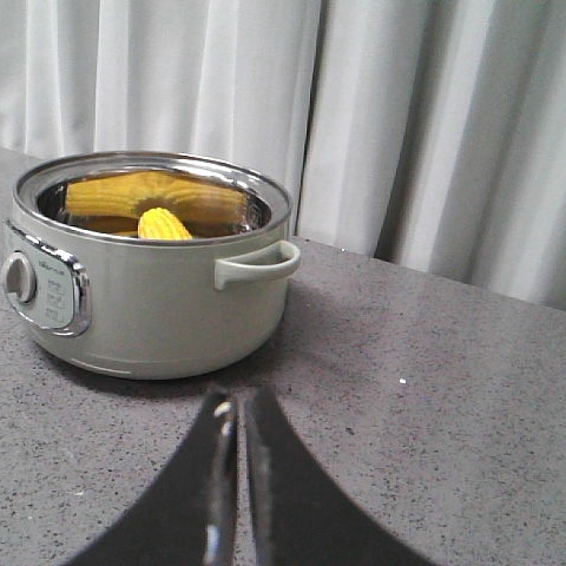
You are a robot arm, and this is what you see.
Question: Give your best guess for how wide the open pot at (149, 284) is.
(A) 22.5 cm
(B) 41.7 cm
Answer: A

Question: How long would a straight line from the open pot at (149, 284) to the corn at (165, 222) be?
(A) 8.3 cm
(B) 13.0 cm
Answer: B

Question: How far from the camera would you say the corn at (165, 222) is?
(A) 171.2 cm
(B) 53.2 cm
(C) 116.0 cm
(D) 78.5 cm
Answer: B

